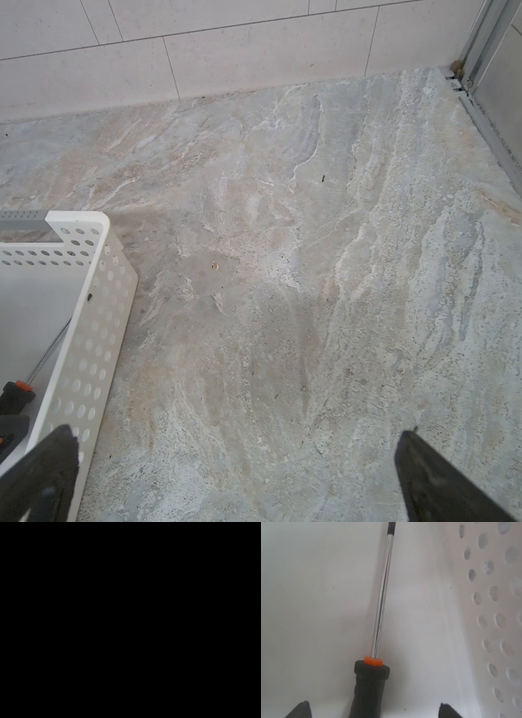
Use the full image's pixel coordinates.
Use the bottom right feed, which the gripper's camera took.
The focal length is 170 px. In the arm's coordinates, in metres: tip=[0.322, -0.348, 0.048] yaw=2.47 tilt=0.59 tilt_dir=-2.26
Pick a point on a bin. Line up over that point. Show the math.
Bin: at (519, 583)
Spot straight below the gripper: (377, 689)
Gap right in the picture ≈ 0.069 m
Gap up in the picture ≈ 0.059 m
Picture right, in the arm's axes = (cos(yaw), sin(yaw)) = (cos(2.47), sin(2.47)) = (-0.783, 0.622)
Picture up, in the arm's axes = (-sin(yaw), cos(yaw)) = (-0.622, -0.783)
Move = gap right · picture right + gap up · picture up = 0.069 · (-0.783, 0.622) + 0.059 · (-0.622, -0.783) = (-0.091, -0.003) m
Target = tip + move = (0.322, -0.348) + (-0.091, -0.003) = (0.231, -0.351) m
Length of the move = √((-0.091)² + (-0.003)²) = 0.091 m
Lined up before the move (within 0.02 m)? 0.091 ≥ 0.02, so no
